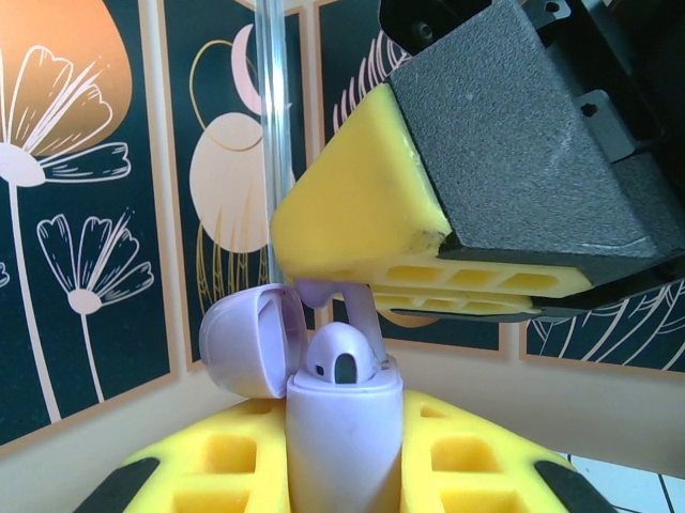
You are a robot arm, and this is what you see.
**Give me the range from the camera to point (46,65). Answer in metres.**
0.479 m

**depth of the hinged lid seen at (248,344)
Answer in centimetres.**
7.3 cm

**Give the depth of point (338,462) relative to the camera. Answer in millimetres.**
64 mm

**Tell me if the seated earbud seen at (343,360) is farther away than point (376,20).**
No

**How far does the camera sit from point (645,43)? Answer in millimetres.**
87 mm

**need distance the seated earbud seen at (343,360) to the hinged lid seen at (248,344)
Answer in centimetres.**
1.7 cm

